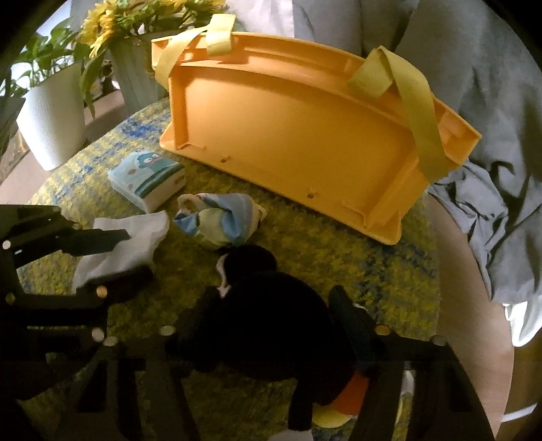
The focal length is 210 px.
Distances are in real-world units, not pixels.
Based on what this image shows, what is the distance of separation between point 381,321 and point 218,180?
0.643 ft

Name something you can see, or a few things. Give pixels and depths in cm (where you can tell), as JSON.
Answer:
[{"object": "black plush toy", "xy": [271, 305], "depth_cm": 9.2}, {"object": "white ribbed pot", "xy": [54, 112]}]

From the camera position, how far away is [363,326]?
7.6 centimetres

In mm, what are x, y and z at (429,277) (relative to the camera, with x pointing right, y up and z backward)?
(165, -47, -173)

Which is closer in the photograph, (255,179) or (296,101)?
(296,101)

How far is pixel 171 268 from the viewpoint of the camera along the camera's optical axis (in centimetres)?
14.0

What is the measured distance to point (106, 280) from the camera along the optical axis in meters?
0.092

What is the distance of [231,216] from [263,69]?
0.111 m

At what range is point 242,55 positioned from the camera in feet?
0.361

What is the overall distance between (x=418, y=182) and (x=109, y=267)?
0.239 metres

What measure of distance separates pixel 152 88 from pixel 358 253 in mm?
401

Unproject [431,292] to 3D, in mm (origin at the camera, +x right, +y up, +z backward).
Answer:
(162, -61, -163)

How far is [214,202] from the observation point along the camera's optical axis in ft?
0.480

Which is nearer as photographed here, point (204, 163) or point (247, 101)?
point (247, 101)

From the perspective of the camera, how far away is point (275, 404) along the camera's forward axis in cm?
9.8

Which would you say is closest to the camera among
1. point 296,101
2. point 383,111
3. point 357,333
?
point 357,333

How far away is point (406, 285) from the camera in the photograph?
16.4 centimetres

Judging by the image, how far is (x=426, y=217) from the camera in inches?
9.08
